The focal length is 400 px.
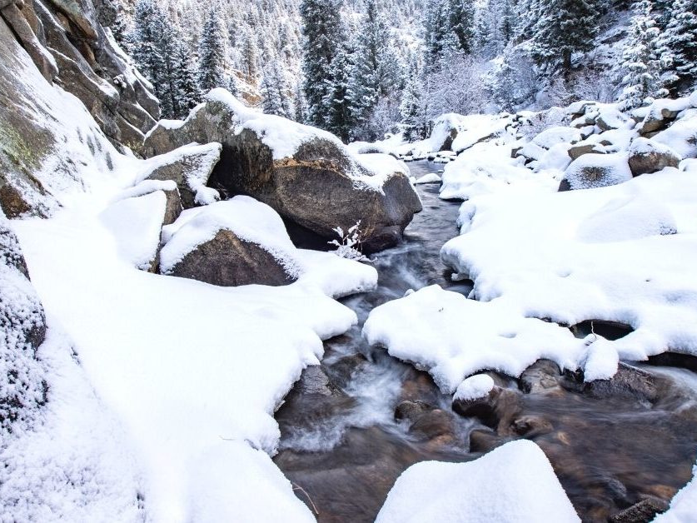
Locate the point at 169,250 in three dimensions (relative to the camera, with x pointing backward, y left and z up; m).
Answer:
(-5.51, 2.39, 0.15)

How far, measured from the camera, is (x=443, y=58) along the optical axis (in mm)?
39106

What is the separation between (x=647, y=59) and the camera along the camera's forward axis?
16.5 meters

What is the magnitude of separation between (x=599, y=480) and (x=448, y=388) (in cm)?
144

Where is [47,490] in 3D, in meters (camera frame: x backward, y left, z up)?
(-1.84, 1.33, -1.01)

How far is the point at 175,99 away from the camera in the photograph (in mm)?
29740

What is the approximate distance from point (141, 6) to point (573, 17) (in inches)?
1168

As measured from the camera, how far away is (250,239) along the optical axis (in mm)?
5823

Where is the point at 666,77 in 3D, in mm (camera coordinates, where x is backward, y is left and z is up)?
(-17015, -13961, 8089)

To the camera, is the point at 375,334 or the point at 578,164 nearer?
the point at 375,334

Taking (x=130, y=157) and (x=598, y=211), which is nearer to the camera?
(x=598, y=211)

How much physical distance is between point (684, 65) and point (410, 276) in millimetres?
20422

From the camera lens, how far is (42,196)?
5.29 metres

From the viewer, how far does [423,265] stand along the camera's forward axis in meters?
7.90

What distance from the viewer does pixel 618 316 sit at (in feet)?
15.2

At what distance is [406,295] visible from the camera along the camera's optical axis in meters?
5.80

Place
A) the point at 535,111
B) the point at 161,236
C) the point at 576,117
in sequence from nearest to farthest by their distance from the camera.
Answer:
the point at 161,236, the point at 576,117, the point at 535,111

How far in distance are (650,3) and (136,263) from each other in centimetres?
2642

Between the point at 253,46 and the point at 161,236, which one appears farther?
the point at 253,46

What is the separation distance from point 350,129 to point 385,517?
102ft

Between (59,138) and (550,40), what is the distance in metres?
29.5

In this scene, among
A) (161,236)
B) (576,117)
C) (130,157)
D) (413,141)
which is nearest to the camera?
(161,236)

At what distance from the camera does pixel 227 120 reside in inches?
306
